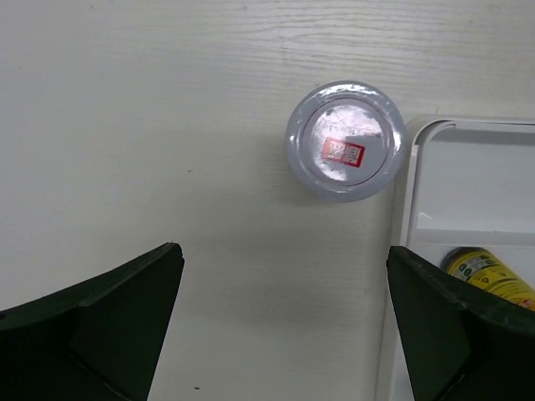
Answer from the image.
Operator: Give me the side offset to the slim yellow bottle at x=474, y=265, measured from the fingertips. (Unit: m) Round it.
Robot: Right: 0.13 m
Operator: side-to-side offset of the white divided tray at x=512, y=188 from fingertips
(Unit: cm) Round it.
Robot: Right: 17 cm
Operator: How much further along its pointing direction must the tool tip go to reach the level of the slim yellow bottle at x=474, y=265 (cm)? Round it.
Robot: About 5 cm
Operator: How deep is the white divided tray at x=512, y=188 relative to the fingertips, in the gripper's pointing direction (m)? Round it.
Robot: About 0.11 m
